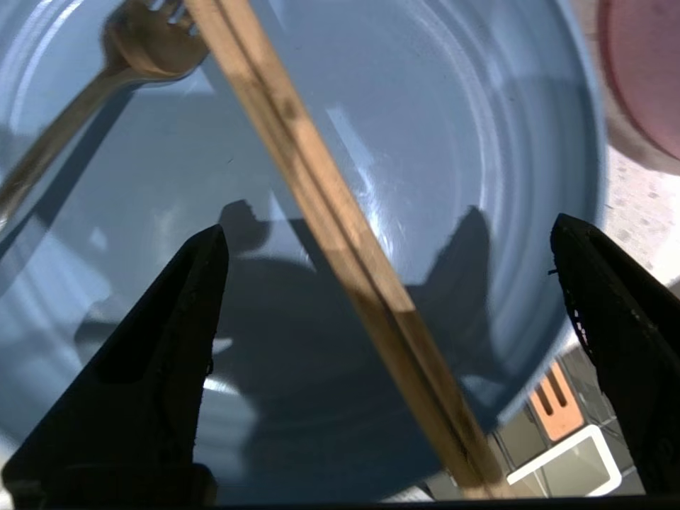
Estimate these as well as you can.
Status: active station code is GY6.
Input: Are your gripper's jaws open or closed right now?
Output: My gripper's jaws are open, with a wide gap between them.
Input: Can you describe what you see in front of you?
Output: I'm looking down at a large blue plate with a metal fork at its upper left and a long, light-brown wooden piece with a groove along it lying diagonally across. My two dark gripper fingers are on either side, casting shadows on the plate. Part of a pink, rounded object is at the upper right, and there are some orange, white and grey items at the lower right.
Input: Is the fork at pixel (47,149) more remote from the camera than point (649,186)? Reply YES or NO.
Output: NO
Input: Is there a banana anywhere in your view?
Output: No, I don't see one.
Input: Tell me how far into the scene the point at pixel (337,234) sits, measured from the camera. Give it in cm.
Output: 14.0 centimetres
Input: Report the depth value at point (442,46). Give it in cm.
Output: 16.0 centimetres
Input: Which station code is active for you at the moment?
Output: The active station code is GY6.
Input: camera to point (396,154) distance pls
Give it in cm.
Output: 16.6 centimetres
